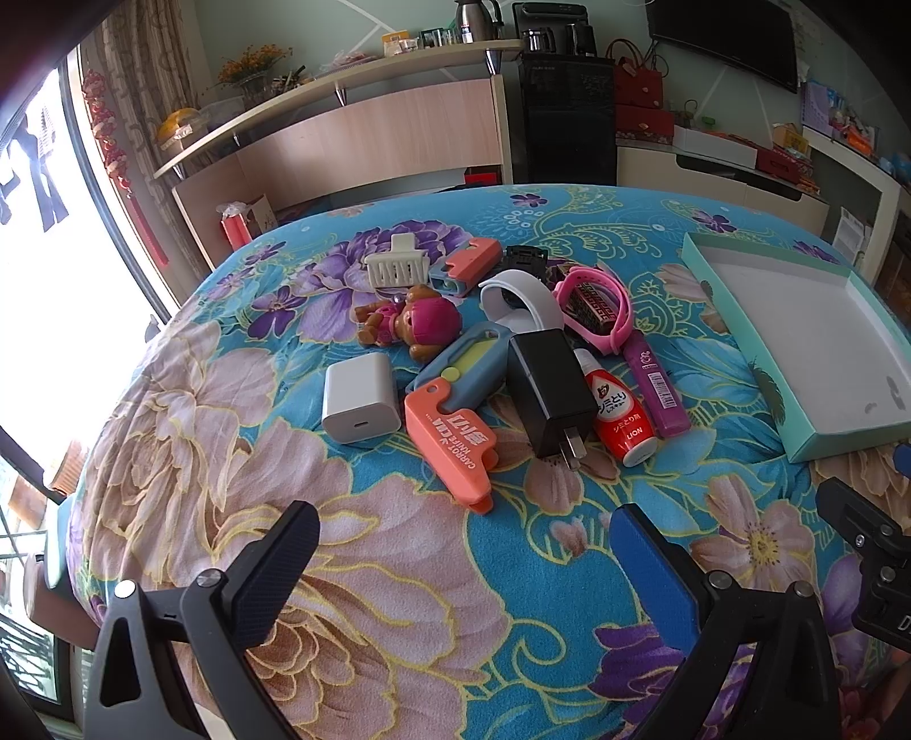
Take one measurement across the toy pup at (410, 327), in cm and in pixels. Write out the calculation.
Actual span ≈ 6.5 cm
Edge pixels: (361, 345), (458, 311)
Span in the image = √((458 - 361)² + (345 - 311)²) = 103 px
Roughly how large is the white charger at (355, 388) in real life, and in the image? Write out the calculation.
Actual span ≈ 4.8 cm
Edge pixels: (350, 359), (364, 439)
Span in the image = √((364 - 350)² + (439 - 359)²) = 81 px
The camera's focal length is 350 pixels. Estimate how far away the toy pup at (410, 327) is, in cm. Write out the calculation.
Depth = focal length × actual span / span in the image = 350 × 6.5 / 103 = 22.1 cm
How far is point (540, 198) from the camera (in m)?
0.371
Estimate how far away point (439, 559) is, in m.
0.145
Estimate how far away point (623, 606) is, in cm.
11.8
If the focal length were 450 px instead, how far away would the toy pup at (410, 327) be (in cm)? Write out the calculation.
Depth = focal length × actual span / span in the image = 450 × 6.5 / 103 = 28.4 cm
